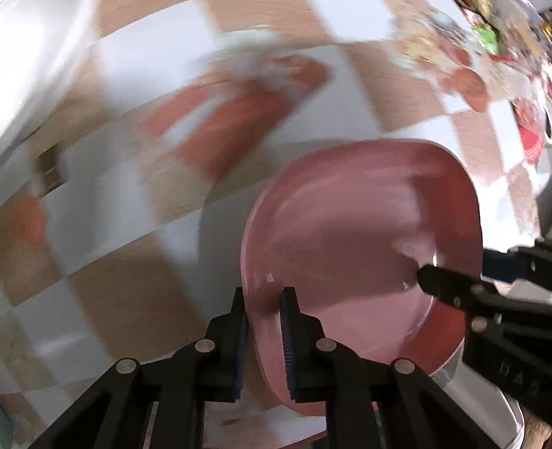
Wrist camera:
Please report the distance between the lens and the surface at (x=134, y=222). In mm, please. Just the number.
134
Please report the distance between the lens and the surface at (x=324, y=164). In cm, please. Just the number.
13.8
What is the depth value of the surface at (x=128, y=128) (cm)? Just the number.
12.9
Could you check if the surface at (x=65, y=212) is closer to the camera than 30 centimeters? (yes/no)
yes
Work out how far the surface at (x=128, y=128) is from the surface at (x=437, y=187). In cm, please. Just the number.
19.6
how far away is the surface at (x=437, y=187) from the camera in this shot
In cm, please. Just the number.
14.3
